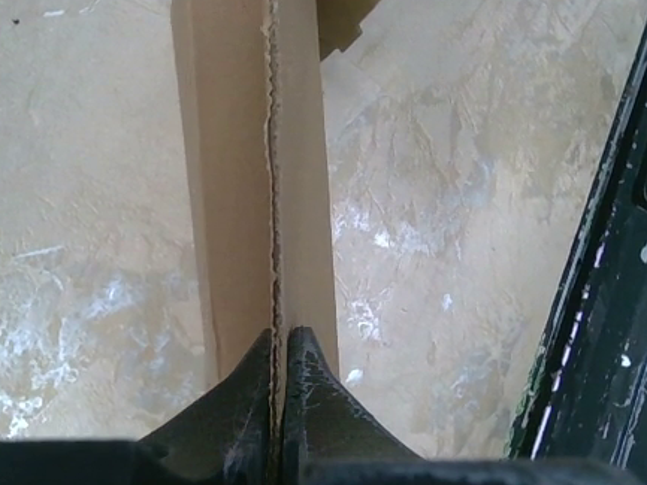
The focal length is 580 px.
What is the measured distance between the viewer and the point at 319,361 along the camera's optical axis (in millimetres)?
117

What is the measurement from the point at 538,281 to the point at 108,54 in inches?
10.98

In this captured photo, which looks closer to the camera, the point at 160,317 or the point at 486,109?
the point at 160,317

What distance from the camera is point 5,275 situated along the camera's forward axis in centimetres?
26.2

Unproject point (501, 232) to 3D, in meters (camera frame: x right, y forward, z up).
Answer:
(0.109, 0.356, 0.006)

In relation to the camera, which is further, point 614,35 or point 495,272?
point 614,35

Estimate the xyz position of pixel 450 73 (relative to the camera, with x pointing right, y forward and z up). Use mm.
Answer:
(77, 351, 102)

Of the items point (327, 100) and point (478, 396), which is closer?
point (327, 100)

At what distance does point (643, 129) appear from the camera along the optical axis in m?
0.40

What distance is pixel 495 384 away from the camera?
0.35m

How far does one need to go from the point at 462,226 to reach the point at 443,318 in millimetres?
56

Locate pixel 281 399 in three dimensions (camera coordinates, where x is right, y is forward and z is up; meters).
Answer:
(-0.007, 0.097, -0.026)

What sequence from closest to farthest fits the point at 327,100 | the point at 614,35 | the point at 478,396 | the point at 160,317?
the point at 160,317 → the point at 327,100 → the point at 478,396 → the point at 614,35

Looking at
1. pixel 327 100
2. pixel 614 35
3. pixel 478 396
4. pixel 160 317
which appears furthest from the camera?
pixel 614 35

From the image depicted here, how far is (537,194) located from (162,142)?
230 mm

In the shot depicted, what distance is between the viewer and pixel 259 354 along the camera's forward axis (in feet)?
0.40

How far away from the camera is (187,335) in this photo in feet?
0.94

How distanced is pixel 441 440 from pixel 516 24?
0.26 m

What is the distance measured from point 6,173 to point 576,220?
0.33m

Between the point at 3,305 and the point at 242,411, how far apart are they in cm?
21.6

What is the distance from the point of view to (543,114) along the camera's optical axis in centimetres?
37.3

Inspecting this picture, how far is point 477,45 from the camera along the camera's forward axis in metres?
0.36

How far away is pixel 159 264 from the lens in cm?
28.5
